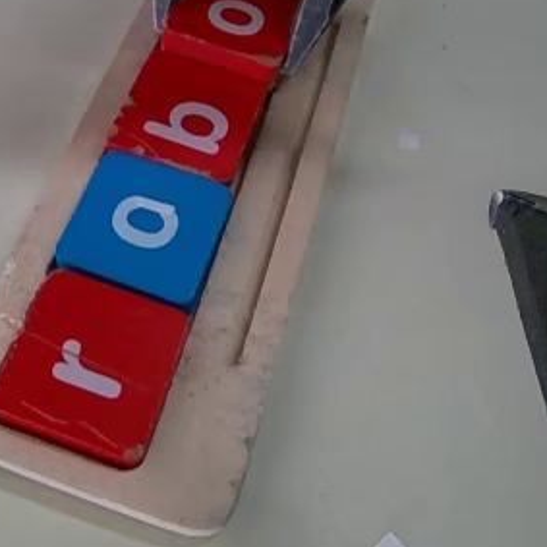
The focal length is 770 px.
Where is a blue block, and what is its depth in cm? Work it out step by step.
Position in the image: (149, 221)
Endpoints: (80, 204), (215, 250)
Size in pixels = √((215 − 80)² + (250 − 204)²) = 143 px
True size ≈ 3.2 cm
Depth = focal length × true size / size in pixels = 770 × 3.2 / 143 = 17.2 cm
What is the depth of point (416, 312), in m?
0.167
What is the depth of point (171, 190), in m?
0.173
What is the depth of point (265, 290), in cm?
16.4
